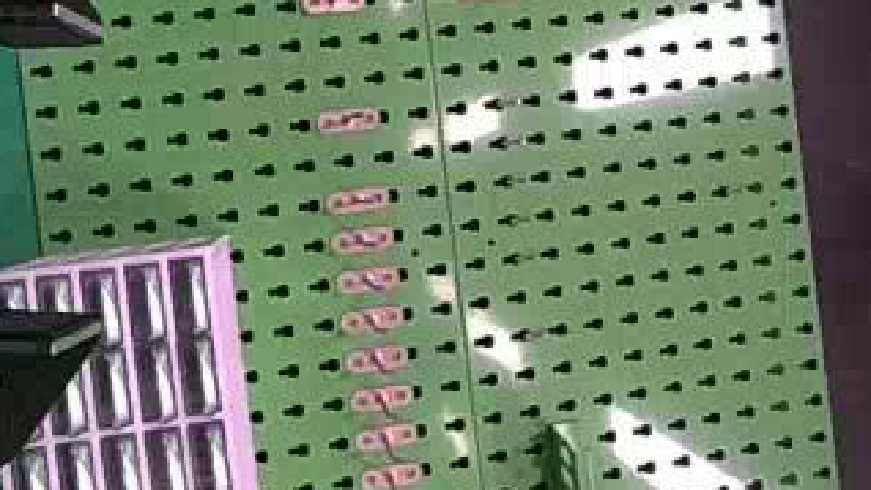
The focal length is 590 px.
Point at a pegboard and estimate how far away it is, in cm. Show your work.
Position in the image: (576, 154)
Edge pixels: (36, 172), (801, 172)
Size in pixels = 801 − 36 = 765 px
Physical size ≈ 99.2 cm
Depth = focal length × physical size ÷ size in pixels = 590 × 99.2 ÷ 765 = 76.5 cm
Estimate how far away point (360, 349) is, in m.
0.73
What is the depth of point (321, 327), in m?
0.75
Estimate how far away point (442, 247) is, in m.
0.75
